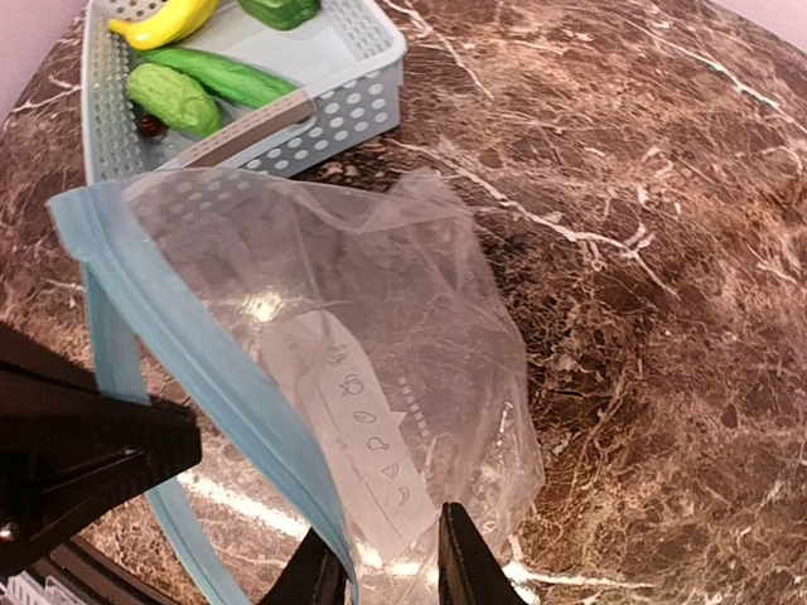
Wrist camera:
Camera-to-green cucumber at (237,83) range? ~28.5 centimeters
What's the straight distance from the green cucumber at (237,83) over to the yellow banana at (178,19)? ~11.3 centimeters
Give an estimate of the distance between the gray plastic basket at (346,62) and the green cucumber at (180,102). ~13.5 centimeters
